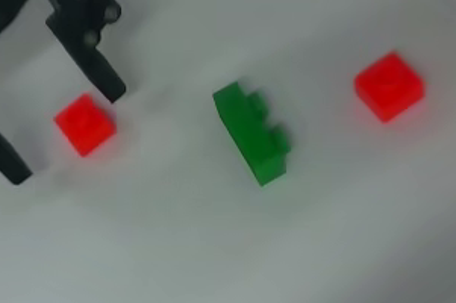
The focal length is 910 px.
**Question:** What's the grasp width for the red block near 391,85?
**Answer:** 0.7in

**Question:** What's the camera depth reading for the red block near 391,85?
**Answer:** 11.5in

